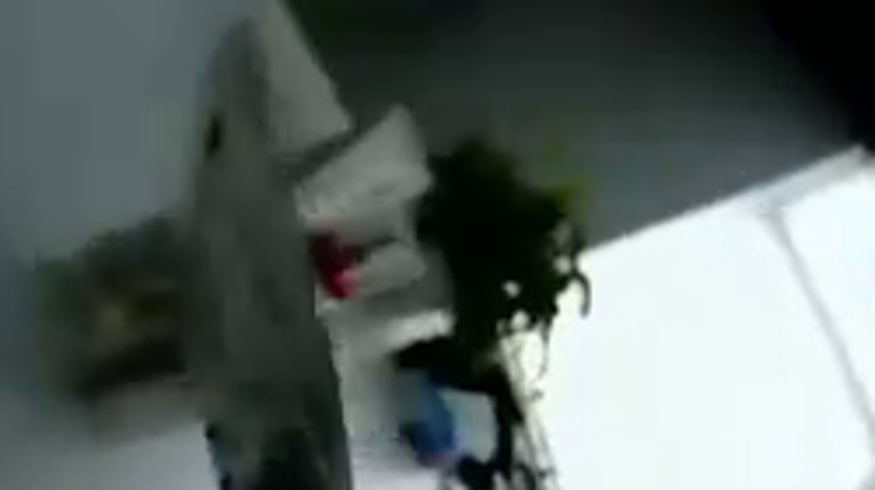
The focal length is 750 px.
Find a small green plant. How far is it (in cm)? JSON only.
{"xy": [505, 232], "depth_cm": 111.7}
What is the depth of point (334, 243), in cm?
36.2
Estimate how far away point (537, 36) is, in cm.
296.8
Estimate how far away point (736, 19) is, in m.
2.698
